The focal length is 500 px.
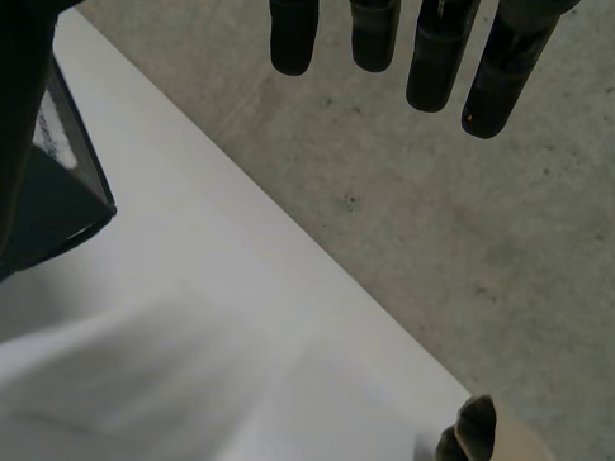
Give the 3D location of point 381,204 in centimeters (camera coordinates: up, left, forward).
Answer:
(3.4, -9.6, 66.9)

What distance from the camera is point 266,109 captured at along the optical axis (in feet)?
2.281

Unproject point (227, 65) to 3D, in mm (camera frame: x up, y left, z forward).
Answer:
(232, 113, 702)

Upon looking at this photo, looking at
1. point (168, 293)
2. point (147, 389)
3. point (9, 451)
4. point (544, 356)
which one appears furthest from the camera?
point (544, 356)

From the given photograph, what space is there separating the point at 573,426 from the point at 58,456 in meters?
0.640

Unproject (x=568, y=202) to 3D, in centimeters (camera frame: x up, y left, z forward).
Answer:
(3.3, -30.7, 61.0)

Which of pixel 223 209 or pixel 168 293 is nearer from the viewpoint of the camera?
pixel 168 293

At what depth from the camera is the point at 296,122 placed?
68.6cm

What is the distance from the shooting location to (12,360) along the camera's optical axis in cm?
21.6

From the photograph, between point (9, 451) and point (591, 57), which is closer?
point (9, 451)

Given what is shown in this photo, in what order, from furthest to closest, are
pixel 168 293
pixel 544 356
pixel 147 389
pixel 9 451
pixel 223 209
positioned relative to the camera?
pixel 544 356 > pixel 223 209 > pixel 168 293 > pixel 147 389 > pixel 9 451

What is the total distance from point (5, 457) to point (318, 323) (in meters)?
0.327

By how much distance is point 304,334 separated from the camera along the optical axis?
0.445 metres

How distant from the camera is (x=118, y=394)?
24.5 centimetres

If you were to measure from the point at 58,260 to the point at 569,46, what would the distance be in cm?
58.3

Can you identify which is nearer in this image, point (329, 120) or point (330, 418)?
point (330, 418)

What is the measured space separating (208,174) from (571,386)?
519 mm

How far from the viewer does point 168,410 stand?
0.851 feet

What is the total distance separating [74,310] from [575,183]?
22.27 inches

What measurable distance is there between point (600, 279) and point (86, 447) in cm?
59.9

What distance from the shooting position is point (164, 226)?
0.410 metres

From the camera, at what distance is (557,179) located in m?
0.610

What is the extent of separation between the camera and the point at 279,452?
297 millimetres
